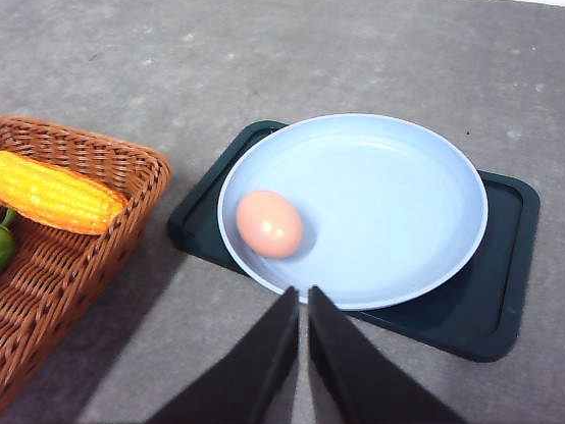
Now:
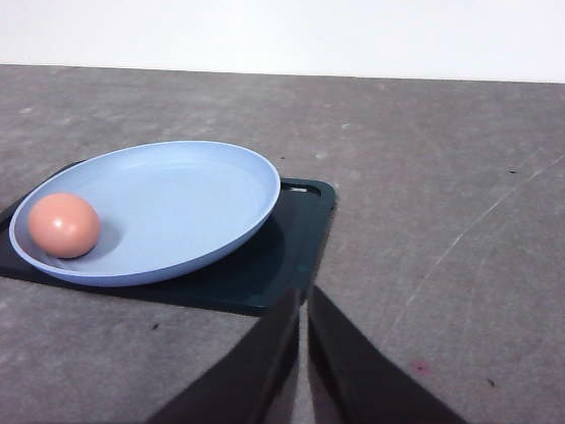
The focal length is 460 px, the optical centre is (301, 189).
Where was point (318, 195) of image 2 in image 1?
[520, 202]
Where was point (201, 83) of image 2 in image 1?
[361, 5]
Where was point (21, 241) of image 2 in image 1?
[230, 235]
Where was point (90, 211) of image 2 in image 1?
[294, 214]
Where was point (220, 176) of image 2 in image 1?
[406, 163]
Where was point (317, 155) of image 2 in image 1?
[509, 133]
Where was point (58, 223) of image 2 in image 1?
[267, 227]
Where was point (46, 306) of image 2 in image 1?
[256, 305]
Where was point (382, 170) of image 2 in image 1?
out of view
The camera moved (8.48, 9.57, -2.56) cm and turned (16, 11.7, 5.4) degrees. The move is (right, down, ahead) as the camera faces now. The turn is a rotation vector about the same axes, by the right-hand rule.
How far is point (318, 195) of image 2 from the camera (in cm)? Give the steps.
Match in image 1: (520, 202)
Lens distortion: small
Corrected for the turn = (520, 202) rotated by (-16, -11.7, -5.4) degrees = (426, 313)
Disparity in y = 313 - 195 = 118 px
Pixels from centre = 313 - 189 = 124 px
Depth = (focal length · move down - pixels from centre · move ahead) / disparity = (460 · 9.57 - 124 · (-2.56)) / 118 = (4402.2 - (-317.44)) / 118 = 4719.64 / 118 = 40.0 cm
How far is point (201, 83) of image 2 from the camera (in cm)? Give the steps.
Match in image 1: (361, 5)
Lens distortion: small
Corrected for the turn = (361, 5) rotated by (-16, -11.7, -5.4) degrees = (255, 143)
Disparity in y = 143 - 83 = 60 px
Pixels from centre = 143 - 189 = -46 px
Depth = (focal length · move down - pixels from centre · move ahead) / disparity = (460 · 9.57 - (-46) · (-2.56)) / 60 = (4402.2 - 117.76) / 60 = 4284.44 / 60 = 71.4 cm
